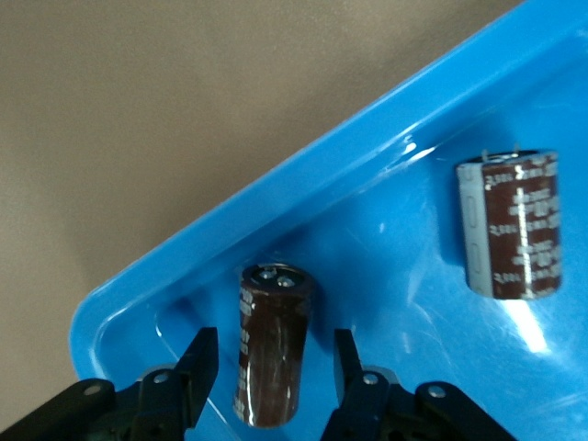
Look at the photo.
- Could you estimate how far pixel column 459, row 287 is from the camera?
- 145mm.
- I need to know: is the upright brown capacitor at column 276, row 313 over 310mm from the camera?
- No.
- I need to know which of pixel column 423, row 241 and pixel column 293, row 424 is farther from the camera.
- Pixel column 293, row 424.
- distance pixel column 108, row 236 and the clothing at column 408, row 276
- No clothing in view.
